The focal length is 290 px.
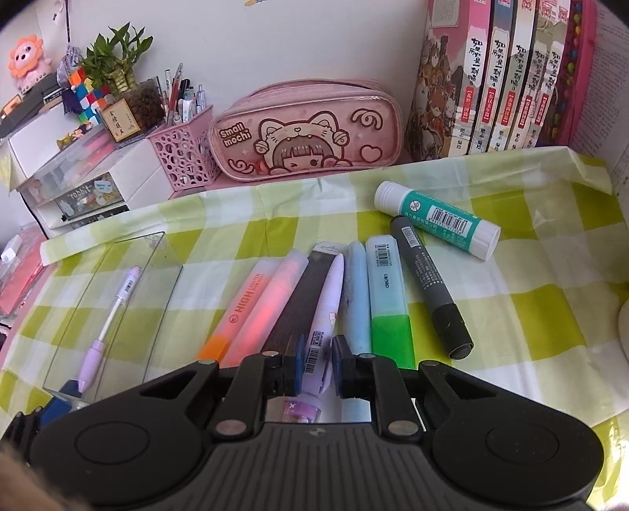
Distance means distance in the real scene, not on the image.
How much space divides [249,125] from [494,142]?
0.25 meters

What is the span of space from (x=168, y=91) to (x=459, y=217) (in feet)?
1.26

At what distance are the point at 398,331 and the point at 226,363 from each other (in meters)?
0.10

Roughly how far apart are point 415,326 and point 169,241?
273 millimetres

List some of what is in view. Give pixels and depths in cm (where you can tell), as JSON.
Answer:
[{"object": "pink pen holder", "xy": [185, 157], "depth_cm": 35.4}, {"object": "pale blue pen", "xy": [358, 291], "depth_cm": 19.2}, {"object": "dark ruler", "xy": [303, 299], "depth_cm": 19.8}, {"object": "grey marker", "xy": [429, 287], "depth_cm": 18.4}, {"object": "glue stick", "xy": [436, 220], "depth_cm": 21.7}, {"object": "lilac pen", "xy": [326, 311]}]

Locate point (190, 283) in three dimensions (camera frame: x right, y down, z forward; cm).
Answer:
(-11.5, 0.9, 25.0)

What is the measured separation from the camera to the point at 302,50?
29.6 centimetres

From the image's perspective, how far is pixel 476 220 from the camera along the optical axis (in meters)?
0.20

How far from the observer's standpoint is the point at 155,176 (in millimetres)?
350

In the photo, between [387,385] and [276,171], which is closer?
[387,385]

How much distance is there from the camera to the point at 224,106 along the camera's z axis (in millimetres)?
358

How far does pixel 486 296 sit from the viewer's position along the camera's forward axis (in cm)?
18.5

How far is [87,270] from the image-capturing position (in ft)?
1.01

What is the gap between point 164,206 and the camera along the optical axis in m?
0.30

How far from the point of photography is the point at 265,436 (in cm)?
5.4

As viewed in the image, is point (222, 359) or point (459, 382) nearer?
point (459, 382)

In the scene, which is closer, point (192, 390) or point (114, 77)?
point (192, 390)

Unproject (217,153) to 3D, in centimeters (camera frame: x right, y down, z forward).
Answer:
(-12.1, -14.7, 32.5)
